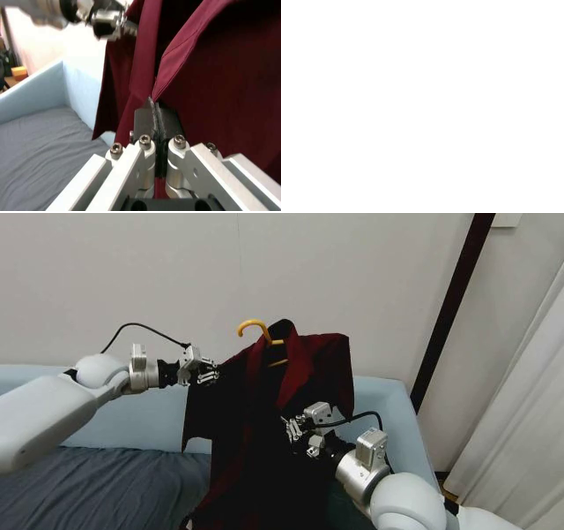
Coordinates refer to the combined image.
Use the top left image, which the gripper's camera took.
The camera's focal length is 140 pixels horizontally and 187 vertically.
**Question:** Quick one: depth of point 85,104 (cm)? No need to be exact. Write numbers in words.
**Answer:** one hundred thirteen centimetres

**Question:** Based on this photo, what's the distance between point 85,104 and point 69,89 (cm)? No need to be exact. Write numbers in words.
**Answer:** twenty-four centimetres

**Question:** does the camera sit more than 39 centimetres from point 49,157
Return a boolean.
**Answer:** true

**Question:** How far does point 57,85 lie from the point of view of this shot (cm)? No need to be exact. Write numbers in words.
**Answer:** one hundred twenty-three centimetres

